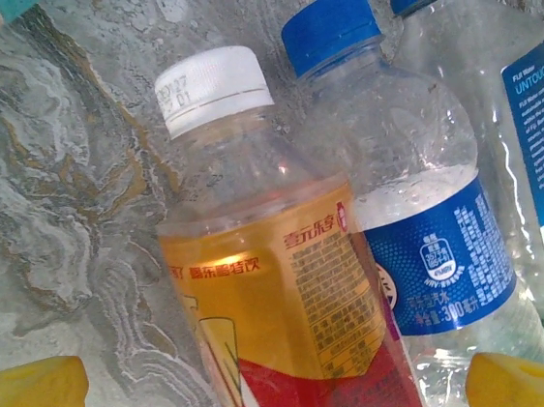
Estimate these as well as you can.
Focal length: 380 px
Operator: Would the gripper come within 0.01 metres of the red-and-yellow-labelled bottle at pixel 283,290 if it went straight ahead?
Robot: no
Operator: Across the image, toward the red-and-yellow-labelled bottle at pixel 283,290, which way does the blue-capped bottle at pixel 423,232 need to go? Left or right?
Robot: left
